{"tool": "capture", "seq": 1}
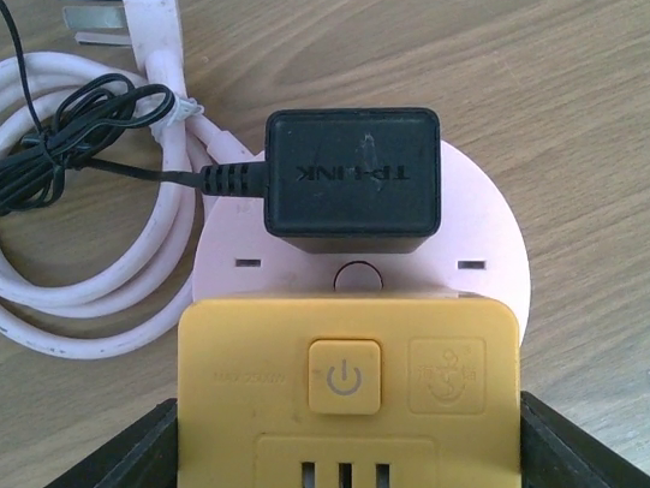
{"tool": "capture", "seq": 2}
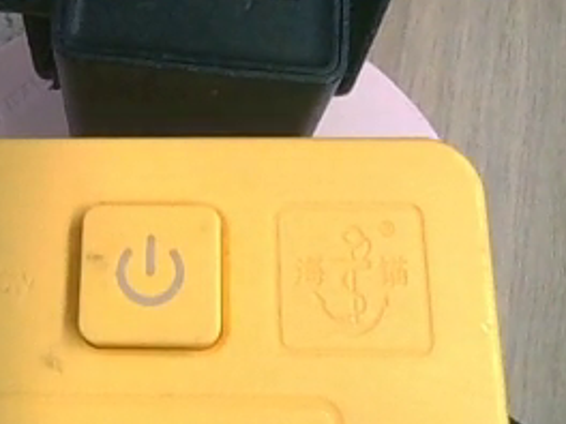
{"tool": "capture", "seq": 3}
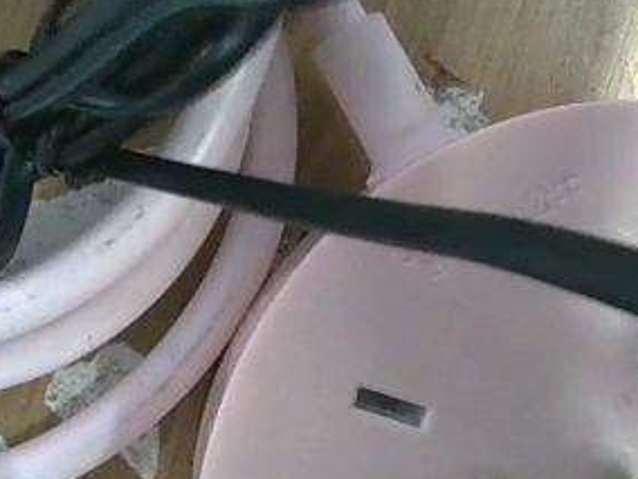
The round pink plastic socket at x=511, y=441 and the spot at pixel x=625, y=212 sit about 3 cm from each other.
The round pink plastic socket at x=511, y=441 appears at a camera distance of 9 cm.
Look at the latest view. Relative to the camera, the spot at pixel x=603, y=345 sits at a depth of 10 cm.
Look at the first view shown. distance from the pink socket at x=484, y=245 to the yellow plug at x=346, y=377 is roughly 8 cm
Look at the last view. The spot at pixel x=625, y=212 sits 9 cm from the camera.
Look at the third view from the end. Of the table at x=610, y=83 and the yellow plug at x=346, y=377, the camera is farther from the table.
